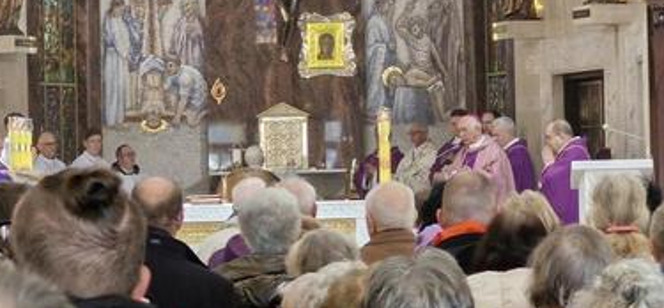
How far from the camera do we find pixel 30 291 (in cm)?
149

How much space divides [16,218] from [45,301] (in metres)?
2.42

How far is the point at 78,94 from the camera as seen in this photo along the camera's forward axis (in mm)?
24828

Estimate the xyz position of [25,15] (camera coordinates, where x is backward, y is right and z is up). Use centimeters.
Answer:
(-2385, -396, 180)

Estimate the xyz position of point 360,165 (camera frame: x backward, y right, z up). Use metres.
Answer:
(-23.09, 0.35, -0.14)

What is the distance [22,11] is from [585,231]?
18825 millimetres

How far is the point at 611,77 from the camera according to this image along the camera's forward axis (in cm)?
2121

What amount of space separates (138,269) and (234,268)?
143 inches

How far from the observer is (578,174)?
16.1m

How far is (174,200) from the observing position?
737 cm

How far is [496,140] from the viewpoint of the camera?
1895 centimetres

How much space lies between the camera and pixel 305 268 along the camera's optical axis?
666 cm

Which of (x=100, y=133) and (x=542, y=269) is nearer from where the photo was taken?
(x=542, y=269)

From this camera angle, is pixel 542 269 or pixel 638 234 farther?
pixel 638 234

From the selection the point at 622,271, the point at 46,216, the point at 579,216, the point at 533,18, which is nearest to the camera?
the point at 46,216

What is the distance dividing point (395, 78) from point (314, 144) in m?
1.44

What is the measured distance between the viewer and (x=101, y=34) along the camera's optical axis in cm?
2517

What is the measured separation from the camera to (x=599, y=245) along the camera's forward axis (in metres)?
5.44

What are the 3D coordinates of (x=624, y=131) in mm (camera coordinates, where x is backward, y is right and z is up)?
(-20379, 3216, 244)

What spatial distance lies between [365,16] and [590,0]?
5.60m

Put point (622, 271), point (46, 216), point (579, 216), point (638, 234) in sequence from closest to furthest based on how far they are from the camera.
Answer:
point (46, 216) → point (622, 271) → point (638, 234) → point (579, 216)

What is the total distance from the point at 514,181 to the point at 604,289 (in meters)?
14.5

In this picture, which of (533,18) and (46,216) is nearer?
(46,216)
